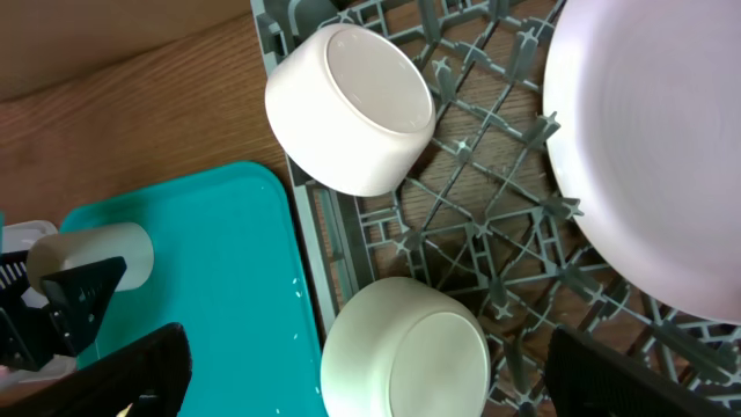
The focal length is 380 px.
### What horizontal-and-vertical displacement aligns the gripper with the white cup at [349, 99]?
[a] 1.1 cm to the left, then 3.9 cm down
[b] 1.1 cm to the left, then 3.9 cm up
b

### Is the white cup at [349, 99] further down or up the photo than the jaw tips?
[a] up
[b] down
a

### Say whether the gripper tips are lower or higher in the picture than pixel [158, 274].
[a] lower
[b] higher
a

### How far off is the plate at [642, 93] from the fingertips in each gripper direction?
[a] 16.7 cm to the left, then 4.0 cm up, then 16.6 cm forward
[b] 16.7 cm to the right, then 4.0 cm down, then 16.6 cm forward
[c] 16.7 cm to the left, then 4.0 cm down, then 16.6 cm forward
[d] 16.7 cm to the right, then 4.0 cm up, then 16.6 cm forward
d

